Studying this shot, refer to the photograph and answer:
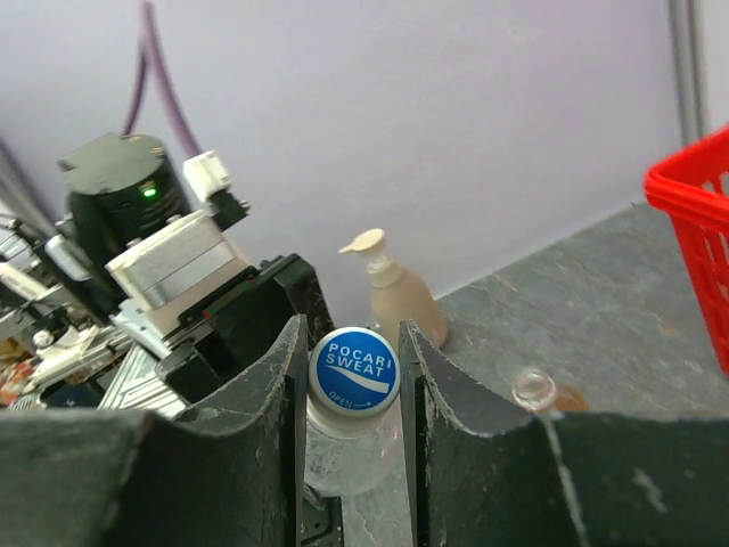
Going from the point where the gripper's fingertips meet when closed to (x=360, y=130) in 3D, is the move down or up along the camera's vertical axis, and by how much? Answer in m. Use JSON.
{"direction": "up", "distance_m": 0.245}

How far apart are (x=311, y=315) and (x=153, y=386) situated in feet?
2.850

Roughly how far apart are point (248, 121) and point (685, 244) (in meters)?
0.580

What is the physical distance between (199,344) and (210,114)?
53.7cm

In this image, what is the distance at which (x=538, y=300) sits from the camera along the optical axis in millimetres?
656

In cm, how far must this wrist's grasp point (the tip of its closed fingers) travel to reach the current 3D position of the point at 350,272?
66.9

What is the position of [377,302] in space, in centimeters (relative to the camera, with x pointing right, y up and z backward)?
(2.1, -3.8, -62.2)

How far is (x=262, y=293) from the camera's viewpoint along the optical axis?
0.803 ft

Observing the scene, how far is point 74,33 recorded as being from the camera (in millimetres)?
605

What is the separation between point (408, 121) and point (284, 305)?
52.7 cm

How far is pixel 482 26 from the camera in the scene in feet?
2.128

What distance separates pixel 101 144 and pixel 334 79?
1.539ft

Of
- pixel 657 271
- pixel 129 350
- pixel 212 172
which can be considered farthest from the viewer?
pixel 129 350

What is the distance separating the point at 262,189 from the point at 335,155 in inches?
5.19

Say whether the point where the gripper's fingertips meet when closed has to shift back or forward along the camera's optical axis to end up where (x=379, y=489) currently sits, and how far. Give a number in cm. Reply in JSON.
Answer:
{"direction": "back", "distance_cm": 9.3}

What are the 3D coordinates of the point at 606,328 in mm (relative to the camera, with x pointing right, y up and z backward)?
(309, -68, -561)

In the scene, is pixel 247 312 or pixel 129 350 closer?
pixel 247 312

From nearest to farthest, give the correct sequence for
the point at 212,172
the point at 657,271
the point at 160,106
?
the point at 212,172 → the point at 657,271 → the point at 160,106

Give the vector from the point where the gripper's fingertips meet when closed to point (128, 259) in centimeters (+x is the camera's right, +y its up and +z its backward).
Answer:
(-9.4, 2.4, -3.3)

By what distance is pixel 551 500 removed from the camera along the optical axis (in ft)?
0.100

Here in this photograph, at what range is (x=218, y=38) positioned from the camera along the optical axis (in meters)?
0.624

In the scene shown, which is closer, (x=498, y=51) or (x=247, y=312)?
(x=247, y=312)

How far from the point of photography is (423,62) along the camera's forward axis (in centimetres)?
66.3

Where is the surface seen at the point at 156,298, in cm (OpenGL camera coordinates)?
(-8.5, -0.9, -18.3)

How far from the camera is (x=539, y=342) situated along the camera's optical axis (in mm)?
592

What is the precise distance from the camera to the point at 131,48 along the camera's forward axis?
24.36 inches

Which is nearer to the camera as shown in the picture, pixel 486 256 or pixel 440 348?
pixel 440 348
